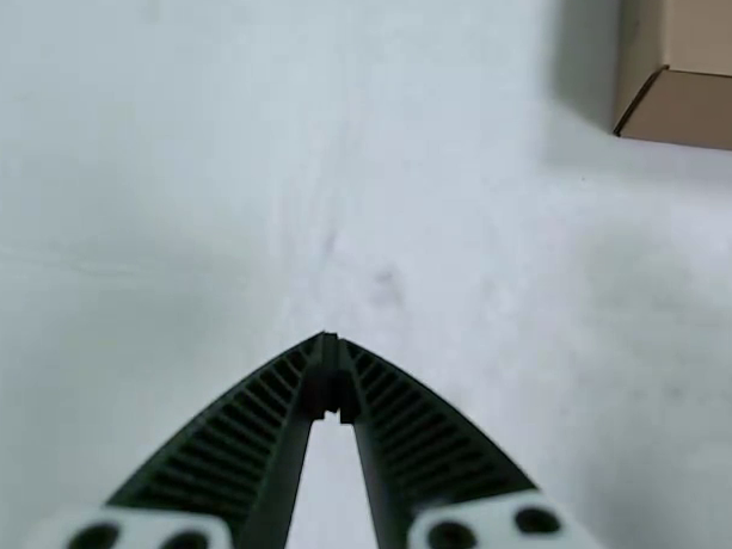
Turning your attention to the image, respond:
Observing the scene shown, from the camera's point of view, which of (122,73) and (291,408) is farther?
(122,73)

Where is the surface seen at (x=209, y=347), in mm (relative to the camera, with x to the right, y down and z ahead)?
(-69, 32, 238)

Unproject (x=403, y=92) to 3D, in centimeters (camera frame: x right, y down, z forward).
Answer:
(1.8, -9.0, 26.5)

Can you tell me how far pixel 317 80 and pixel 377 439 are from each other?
21.9 centimetres

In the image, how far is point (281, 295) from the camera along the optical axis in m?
0.241

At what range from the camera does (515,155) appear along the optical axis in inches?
9.84

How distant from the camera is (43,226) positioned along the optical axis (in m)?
0.263

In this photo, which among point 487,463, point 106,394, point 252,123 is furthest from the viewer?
point 252,123

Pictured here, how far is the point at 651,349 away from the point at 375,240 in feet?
0.403

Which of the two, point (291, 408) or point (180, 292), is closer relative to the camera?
point (291, 408)

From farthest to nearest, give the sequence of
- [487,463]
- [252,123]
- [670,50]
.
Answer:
[252,123]
[670,50]
[487,463]

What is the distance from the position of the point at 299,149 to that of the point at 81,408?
15.2 cm

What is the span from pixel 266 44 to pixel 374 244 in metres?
0.125

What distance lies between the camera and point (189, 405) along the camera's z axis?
0.231 metres

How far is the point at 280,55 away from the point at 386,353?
16.4cm

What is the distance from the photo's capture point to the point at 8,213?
0.878ft

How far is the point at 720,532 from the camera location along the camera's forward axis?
0.653ft

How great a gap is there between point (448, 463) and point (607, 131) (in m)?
0.211

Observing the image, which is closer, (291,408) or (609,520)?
(291,408)

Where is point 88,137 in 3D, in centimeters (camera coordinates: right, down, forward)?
(-14.1, -7.0, 27.6)

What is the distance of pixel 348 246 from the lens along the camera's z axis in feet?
0.804

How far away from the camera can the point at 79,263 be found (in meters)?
0.256

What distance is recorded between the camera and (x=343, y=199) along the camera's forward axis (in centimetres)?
25.2
